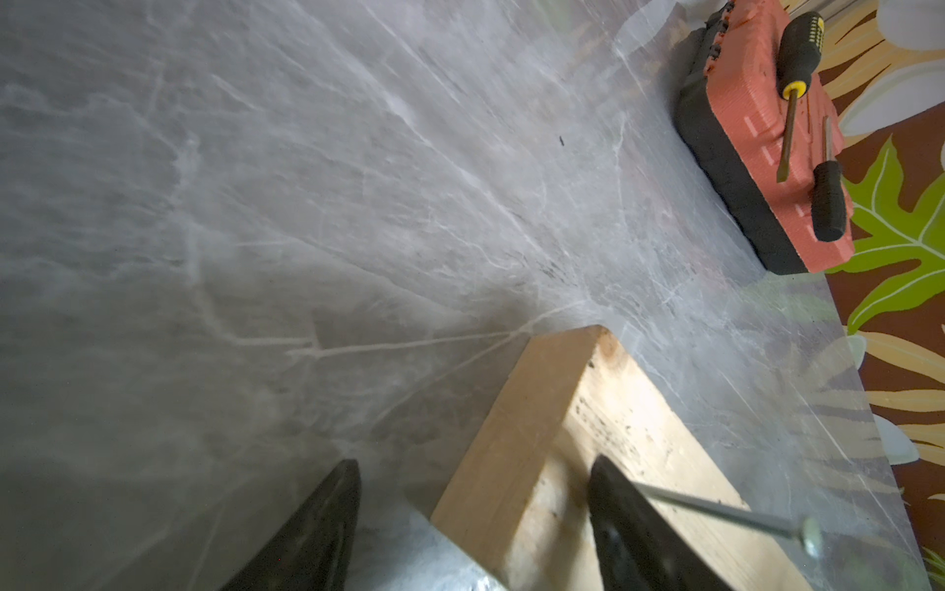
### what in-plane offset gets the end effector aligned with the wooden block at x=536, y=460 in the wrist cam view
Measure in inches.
right: 0.7, then up: 0.2

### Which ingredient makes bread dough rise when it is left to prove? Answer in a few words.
Yeast

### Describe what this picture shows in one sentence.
A gripper with black fingers is at a wooden block with a nail-like metal rod by it, on a grey marbled surface, with a red and black case carrying two screwdrivers near a leaf-patterned backdrop.

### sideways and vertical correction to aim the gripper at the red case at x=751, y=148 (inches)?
right: 8.7, then up: 2.5

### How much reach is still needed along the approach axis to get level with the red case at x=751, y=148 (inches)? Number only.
8.5

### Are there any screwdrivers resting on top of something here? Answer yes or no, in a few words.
Yes, on the case.

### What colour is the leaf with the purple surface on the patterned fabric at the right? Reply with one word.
Green

